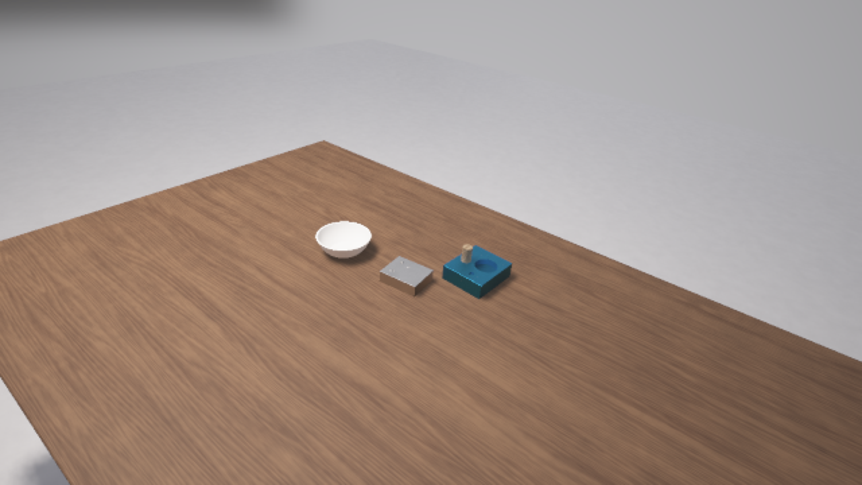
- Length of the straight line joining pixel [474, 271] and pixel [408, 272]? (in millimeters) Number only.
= 127
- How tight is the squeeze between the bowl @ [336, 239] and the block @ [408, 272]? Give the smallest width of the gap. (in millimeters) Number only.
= 67
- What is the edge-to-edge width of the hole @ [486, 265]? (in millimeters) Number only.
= 46
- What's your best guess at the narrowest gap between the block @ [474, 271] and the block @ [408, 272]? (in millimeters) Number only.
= 20
